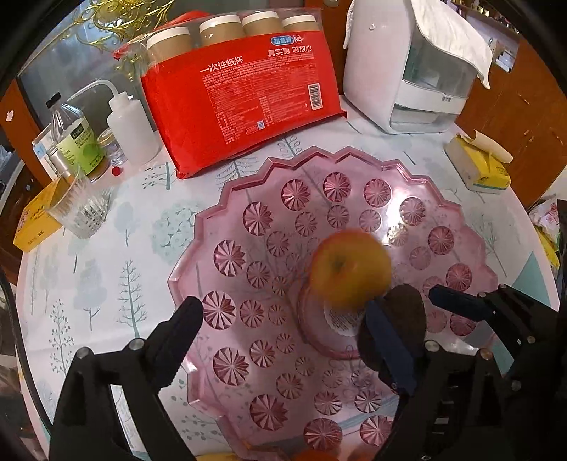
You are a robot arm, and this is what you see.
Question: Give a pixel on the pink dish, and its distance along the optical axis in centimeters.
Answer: 198,255, 15.1 cm

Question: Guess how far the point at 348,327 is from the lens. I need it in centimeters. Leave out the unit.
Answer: 18.0

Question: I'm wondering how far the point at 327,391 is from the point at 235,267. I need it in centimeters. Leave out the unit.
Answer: 12.7

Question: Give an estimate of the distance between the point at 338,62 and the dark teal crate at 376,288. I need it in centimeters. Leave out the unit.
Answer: Can't see any dark teal crate

